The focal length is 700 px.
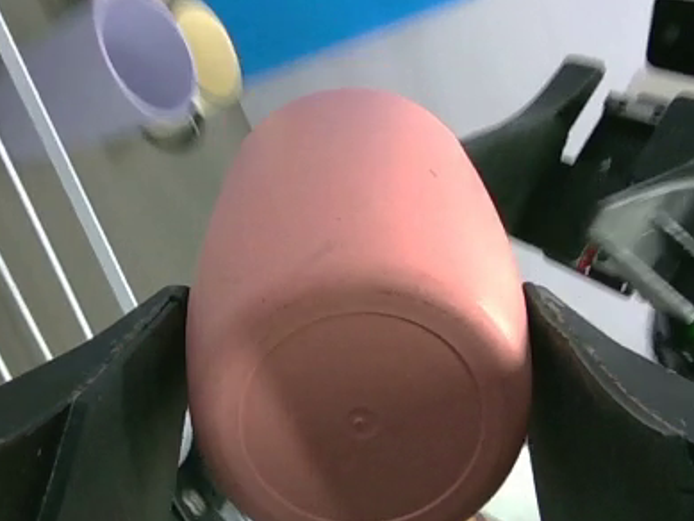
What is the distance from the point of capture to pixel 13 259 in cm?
45.1

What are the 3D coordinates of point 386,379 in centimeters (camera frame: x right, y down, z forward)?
(0.6, 1.8, 10.7)

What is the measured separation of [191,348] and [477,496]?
0.052 metres

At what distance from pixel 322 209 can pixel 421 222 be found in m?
0.016

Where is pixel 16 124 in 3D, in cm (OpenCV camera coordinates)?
(-22.8, -9.4, 47.4)

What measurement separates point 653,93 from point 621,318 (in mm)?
498

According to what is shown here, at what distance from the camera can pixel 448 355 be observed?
0.105m

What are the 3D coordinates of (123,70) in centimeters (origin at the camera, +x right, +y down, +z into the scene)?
(-15.2, -12.9, 46.5)

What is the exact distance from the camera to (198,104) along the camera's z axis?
540 millimetres

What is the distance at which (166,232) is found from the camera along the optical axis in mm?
593

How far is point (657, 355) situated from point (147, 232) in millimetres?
391

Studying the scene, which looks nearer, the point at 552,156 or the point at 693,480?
the point at 693,480

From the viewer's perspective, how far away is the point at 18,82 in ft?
1.145

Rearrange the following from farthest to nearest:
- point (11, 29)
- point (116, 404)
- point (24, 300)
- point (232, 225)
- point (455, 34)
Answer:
point (455, 34)
point (11, 29)
point (24, 300)
point (232, 225)
point (116, 404)

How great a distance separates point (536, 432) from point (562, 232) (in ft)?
0.759

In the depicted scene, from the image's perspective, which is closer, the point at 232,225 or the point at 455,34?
the point at 232,225

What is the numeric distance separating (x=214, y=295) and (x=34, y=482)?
0.041 m

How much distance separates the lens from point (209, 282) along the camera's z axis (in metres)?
0.113

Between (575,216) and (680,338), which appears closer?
(575,216)

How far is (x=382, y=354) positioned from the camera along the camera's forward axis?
4.14 inches

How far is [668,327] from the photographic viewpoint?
1.357 feet

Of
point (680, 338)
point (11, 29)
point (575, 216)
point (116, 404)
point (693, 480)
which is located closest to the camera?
point (693, 480)

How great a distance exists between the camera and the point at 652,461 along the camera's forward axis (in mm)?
76
